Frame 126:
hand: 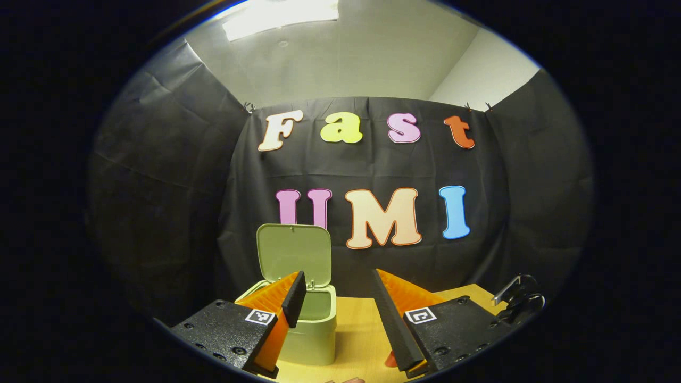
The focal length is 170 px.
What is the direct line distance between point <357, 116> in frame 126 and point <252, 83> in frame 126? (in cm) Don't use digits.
Two hundred six centimetres.
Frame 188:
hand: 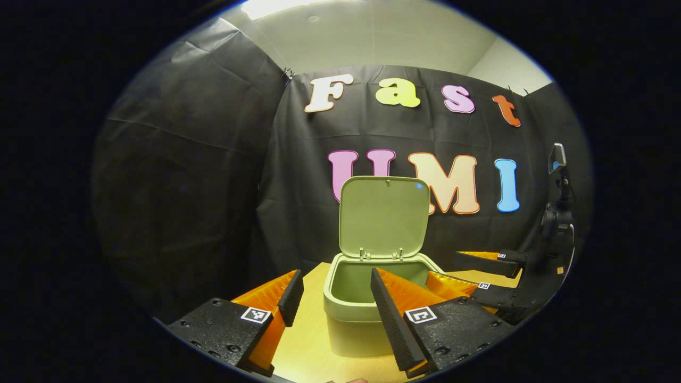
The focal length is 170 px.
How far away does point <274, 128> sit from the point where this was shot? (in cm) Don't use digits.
Eighty-one centimetres.
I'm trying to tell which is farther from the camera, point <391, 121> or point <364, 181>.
Point <391, 121>.
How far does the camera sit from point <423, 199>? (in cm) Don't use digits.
Thirty-three centimetres.
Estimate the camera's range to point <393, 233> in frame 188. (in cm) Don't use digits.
Thirty-four centimetres.
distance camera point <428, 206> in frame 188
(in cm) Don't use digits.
Thirty-three centimetres.
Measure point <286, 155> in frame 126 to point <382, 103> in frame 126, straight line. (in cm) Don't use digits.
Sixty-seven centimetres.
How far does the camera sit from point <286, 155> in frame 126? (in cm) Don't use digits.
Eighty-five centimetres.
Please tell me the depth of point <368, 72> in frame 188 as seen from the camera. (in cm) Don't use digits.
Seventy-one centimetres.
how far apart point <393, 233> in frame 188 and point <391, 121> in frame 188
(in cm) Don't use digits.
Sixty centimetres.
